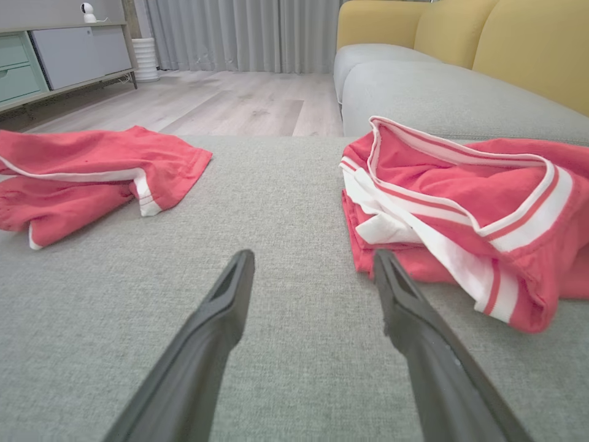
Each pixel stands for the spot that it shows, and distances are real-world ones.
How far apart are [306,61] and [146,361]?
147.31 inches

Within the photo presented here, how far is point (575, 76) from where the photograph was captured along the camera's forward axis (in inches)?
30.36

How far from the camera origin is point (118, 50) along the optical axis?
2397 millimetres

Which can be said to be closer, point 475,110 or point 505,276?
point 505,276

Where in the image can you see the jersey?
(502,209)

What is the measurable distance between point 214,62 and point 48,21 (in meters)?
1.66

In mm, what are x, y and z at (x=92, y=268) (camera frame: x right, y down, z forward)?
(-139, 33, 211)

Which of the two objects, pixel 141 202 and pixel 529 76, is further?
pixel 529 76

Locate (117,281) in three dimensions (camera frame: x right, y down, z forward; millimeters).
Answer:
(-116, 40, 200)

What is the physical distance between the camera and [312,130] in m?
1.67

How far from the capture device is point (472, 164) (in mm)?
223

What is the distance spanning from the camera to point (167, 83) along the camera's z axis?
288.7 cm

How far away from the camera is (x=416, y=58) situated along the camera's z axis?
1.47m

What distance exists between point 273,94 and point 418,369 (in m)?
2.62

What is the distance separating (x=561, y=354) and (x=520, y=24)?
1.39 metres

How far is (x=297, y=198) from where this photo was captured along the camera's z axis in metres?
0.27

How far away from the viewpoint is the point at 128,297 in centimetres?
18.9

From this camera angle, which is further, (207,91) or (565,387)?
(207,91)
